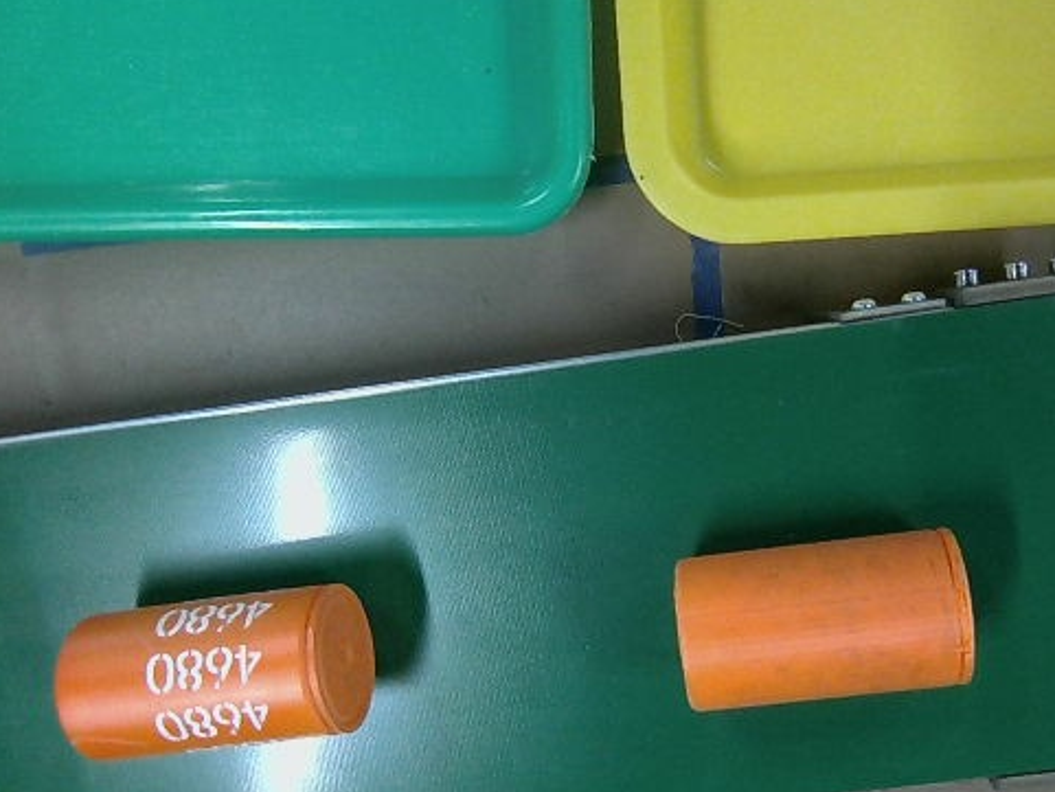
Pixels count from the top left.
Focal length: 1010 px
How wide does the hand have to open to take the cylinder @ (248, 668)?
4.4 cm.
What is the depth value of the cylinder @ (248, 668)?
29.6 cm.
